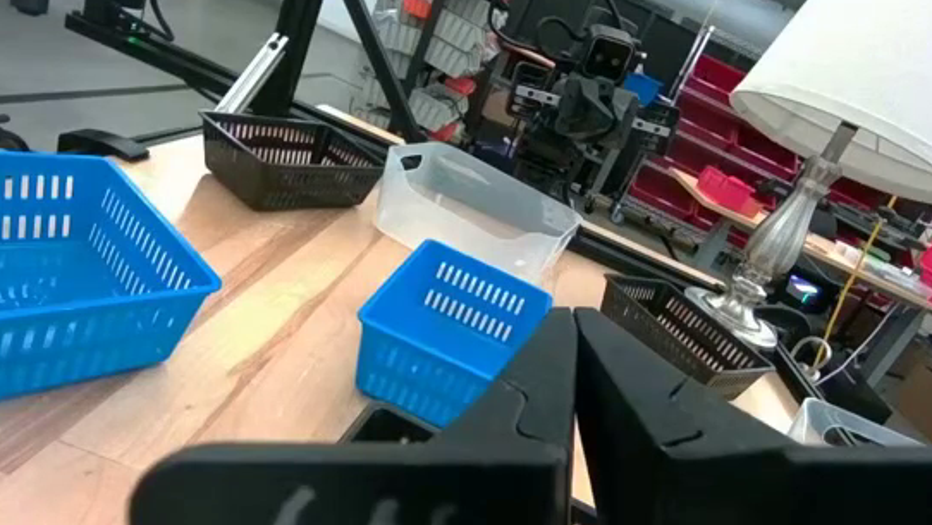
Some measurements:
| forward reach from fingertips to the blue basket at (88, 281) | 20 cm. |
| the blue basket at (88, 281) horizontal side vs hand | Left. |
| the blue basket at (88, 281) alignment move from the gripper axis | Left by 27 cm, then down by 9 cm. |
